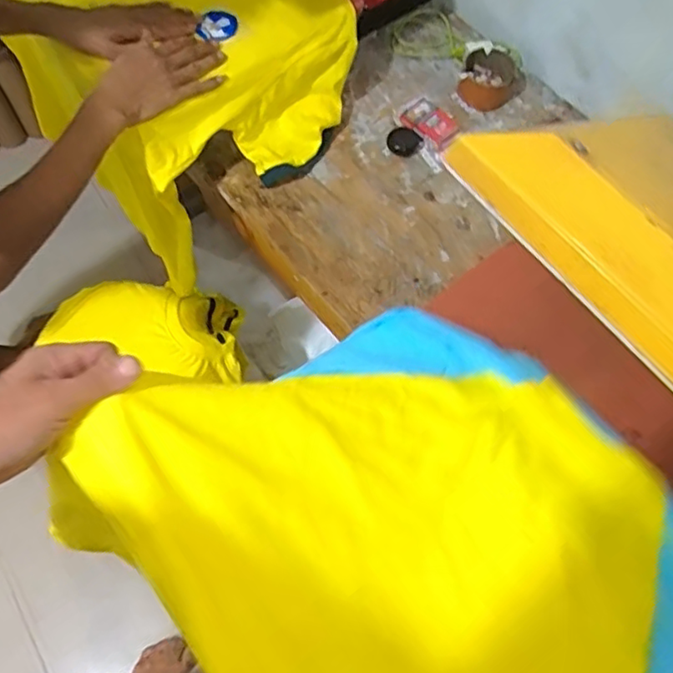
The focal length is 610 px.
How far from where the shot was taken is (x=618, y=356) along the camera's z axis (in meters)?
0.62

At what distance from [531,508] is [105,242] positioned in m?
1.58

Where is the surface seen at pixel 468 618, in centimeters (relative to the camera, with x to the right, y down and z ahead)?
(11.1, 23.8, 51.2)

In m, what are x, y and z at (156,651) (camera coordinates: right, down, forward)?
(-0.383, 0.671, 1.288)

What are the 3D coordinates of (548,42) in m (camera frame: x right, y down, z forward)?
(0.322, -0.447, 0.919)

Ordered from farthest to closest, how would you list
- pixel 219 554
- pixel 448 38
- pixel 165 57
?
1. pixel 448 38
2. pixel 165 57
3. pixel 219 554

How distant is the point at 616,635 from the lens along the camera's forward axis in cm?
49.5

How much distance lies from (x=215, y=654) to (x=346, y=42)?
776 millimetres

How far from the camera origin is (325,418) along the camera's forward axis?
1.720ft

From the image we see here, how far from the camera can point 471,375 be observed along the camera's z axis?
58.1cm

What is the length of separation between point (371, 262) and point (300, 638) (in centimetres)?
48.1

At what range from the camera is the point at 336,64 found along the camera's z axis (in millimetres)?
870

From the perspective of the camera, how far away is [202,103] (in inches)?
31.01

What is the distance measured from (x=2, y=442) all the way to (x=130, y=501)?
10.5cm

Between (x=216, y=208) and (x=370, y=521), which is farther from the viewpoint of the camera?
(x=216, y=208)

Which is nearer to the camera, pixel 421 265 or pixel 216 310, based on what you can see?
pixel 421 265

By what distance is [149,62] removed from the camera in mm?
722

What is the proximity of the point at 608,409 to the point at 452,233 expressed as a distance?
33.7cm

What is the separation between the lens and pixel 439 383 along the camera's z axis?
0.58 m

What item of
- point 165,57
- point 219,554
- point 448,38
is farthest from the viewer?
point 448,38

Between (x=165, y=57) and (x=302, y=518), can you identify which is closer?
(x=302, y=518)

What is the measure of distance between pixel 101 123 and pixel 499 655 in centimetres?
67.0

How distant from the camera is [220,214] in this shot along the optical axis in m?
1.79
